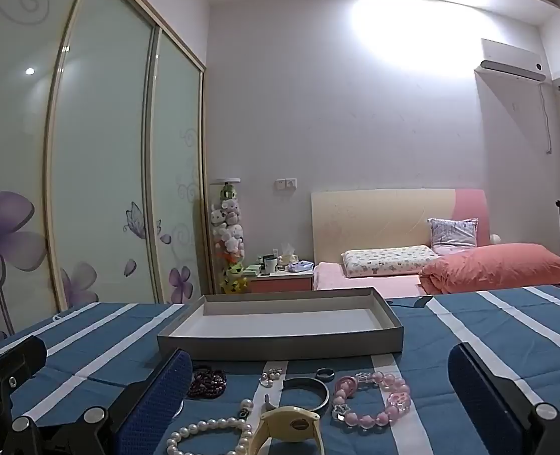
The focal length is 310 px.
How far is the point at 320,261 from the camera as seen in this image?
232.9 cm

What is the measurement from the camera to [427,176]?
225.8cm

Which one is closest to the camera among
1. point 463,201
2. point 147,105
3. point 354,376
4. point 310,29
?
point 354,376

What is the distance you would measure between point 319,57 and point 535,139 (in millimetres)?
2123

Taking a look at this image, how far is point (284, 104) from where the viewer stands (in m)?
2.404

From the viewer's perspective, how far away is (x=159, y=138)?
1810 mm

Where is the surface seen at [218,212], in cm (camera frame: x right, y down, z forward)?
(-46.5, -11.5, 230.5)

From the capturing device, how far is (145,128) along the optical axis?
5.390 feet

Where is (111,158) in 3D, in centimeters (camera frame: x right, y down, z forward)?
(-84.4, -35.8, 135.0)

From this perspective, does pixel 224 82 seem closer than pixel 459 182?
No

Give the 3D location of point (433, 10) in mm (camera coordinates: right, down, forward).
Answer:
(1361, -2163, 2165)

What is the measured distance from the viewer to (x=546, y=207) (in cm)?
207.8

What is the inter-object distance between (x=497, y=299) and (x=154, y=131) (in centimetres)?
188.9

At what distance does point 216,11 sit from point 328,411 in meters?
3.276

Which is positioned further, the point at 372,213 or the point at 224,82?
the point at 224,82

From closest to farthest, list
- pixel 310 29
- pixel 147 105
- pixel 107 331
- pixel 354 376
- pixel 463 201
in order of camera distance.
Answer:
pixel 354 376 < pixel 107 331 < pixel 147 105 < pixel 463 201 < pixel 310 29

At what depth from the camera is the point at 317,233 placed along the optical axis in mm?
2334

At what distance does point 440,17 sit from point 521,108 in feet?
3.820

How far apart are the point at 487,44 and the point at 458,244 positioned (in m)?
1.883

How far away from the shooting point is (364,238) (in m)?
2.275

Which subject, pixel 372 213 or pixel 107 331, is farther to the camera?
pixel 372 213

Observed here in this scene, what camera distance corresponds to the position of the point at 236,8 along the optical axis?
2.435 m

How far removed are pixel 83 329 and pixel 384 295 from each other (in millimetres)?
1360
